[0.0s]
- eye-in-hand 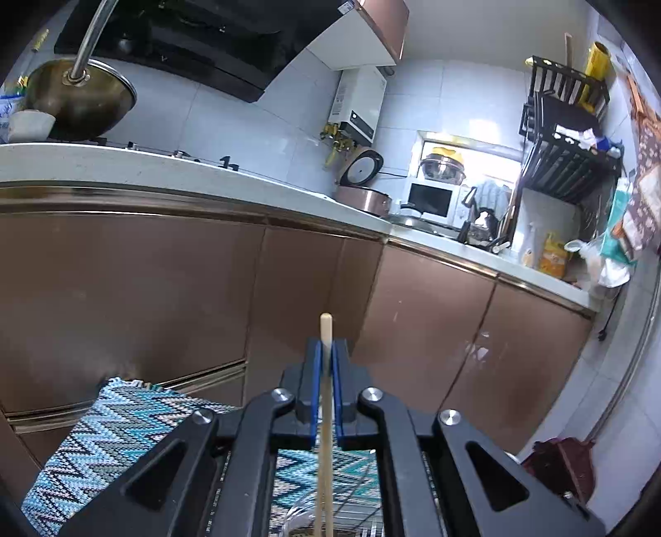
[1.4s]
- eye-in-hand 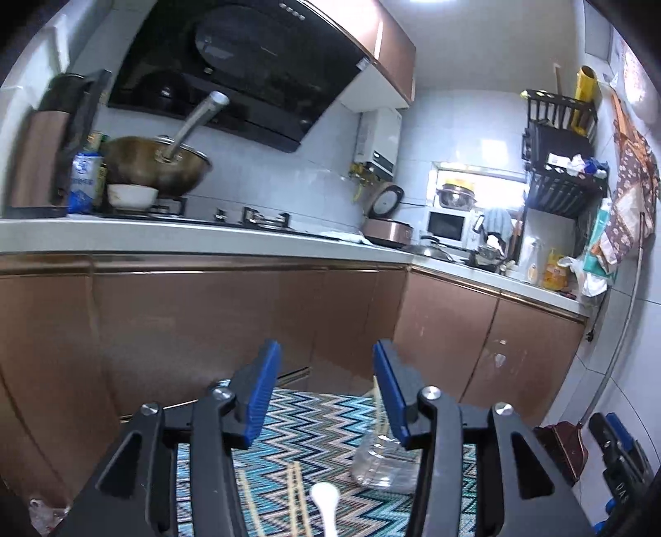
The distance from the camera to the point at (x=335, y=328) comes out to 82.3 centimetres.
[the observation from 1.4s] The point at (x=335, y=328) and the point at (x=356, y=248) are 26.5 centimetres apart.
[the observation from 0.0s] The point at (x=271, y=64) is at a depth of 68.8 centimetres.
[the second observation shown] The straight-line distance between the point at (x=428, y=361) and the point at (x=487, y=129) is 160.4 centimetres.
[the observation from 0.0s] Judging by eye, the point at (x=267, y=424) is 6.6 centimetres from the camera.
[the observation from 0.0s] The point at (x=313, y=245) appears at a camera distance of 61.1 centimetres.
